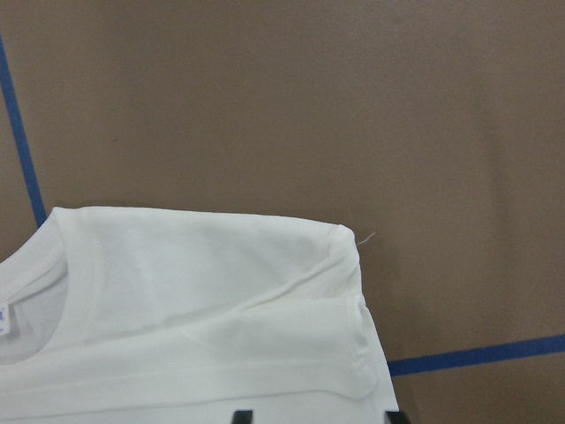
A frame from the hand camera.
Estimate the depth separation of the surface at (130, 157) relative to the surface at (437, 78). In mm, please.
Roughly 44 mm.
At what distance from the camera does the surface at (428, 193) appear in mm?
Roughly 240 mm.
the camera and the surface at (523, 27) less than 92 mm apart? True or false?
False.
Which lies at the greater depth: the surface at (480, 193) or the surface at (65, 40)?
The surface at (65, 40).
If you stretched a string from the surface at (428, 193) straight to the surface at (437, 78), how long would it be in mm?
Roughly 66 mm.
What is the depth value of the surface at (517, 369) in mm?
Roughly 236 mm.
